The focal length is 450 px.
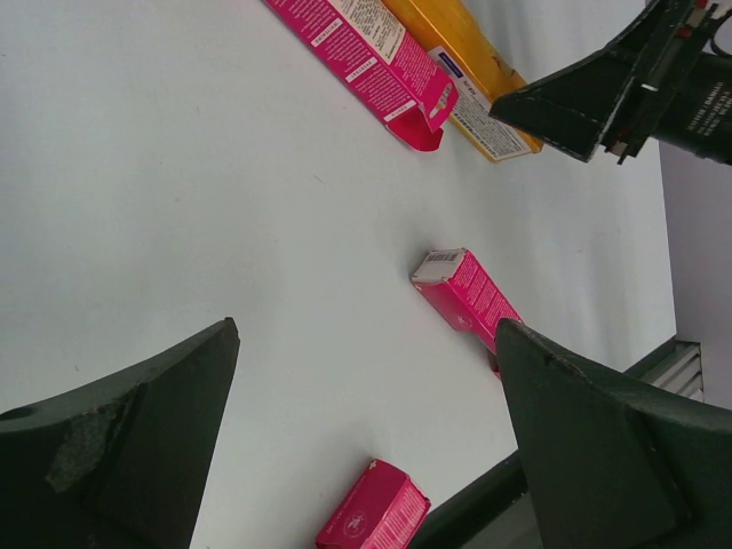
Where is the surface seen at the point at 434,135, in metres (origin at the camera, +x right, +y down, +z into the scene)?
(0.047, -0.104, 0.325)

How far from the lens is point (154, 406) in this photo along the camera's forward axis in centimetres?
9.4

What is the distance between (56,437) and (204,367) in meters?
0.06

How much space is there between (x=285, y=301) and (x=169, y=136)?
0.11 metres

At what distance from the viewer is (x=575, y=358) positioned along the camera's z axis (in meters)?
0.11

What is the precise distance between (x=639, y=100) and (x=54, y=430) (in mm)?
328

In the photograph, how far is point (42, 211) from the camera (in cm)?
19.4

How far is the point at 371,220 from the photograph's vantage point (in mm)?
309

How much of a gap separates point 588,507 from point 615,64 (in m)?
0.27

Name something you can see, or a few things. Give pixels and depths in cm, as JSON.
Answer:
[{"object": "orange carton", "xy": [458, 69], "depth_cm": 30.7}]

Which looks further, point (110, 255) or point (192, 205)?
point (192, 205)

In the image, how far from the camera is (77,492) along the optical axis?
0.07 metres

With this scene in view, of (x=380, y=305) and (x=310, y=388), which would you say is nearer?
(x=310, y=388)

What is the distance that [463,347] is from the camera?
1.203ft

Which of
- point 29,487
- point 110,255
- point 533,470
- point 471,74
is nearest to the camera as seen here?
point 29,487

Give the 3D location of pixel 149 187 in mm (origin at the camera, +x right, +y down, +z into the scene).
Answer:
(-110, -45, 222)

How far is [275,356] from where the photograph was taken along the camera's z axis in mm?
262

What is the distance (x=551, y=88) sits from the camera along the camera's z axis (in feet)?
0.95
